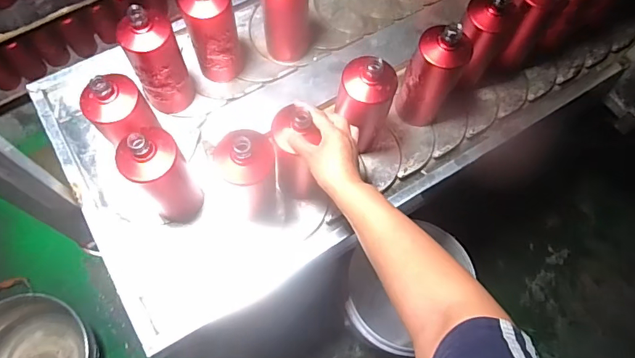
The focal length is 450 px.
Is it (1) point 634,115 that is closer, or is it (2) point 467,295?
(2) point 467,295

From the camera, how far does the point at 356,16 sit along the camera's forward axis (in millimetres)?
921

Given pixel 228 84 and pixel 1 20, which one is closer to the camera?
pixel 228 84

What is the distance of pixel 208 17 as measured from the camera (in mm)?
721

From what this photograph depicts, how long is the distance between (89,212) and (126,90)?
23.3 cm

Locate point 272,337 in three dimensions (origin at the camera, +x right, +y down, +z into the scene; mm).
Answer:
(-126, 445, 1271)

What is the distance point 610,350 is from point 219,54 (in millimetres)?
1333

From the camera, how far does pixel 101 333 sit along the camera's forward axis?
4.231ft

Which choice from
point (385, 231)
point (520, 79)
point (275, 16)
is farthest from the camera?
point (520, 79)

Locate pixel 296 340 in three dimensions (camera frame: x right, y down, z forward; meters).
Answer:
(-0.059, 0.458, 1.286)

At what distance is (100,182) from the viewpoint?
0.782 meters

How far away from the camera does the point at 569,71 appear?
0.883 meters

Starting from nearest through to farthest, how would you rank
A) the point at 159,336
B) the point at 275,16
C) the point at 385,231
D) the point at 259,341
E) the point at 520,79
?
the point at 385,231, the point at 159,336, the point at 275,16, the point at 520,79, the point at 259,341

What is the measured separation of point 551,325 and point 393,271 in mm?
1164

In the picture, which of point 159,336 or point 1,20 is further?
point 1,20

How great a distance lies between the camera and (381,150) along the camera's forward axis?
2.668ft

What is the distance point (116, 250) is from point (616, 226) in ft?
5.270

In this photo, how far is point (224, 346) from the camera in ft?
4.179

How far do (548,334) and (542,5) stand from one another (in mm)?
1029

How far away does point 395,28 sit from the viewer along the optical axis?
35.50 inches

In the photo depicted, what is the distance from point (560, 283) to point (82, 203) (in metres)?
1.359

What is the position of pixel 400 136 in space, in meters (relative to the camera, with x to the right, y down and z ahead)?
(0.149, -0.076, 0.817)

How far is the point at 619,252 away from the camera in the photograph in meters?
1.586
